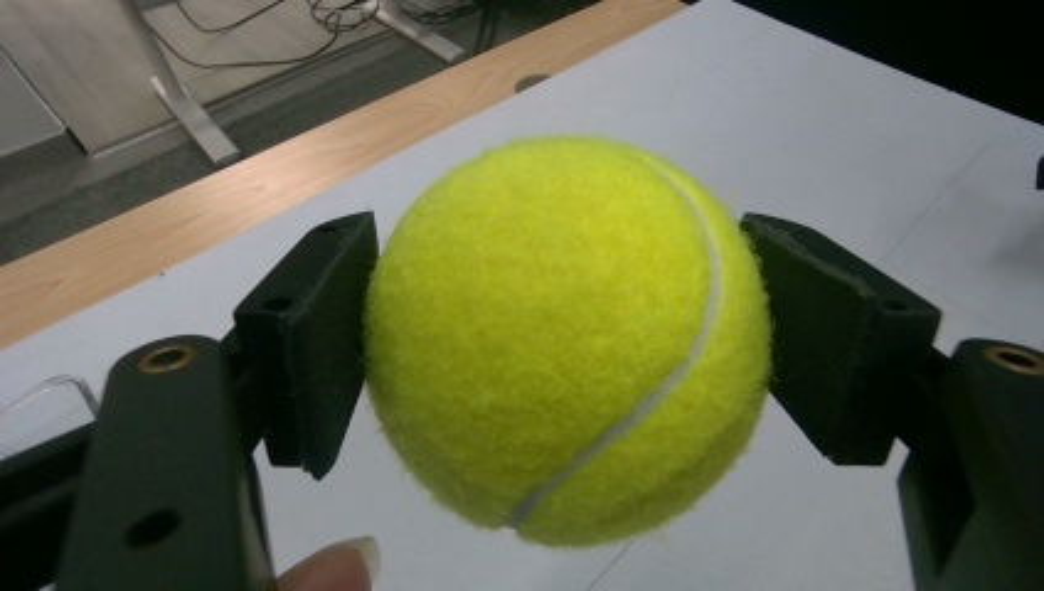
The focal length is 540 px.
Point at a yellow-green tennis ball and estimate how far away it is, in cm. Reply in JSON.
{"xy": [567, 306], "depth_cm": 7.7}
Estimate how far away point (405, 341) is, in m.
0.086
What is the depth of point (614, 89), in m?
0.466
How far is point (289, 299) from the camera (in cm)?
7.9
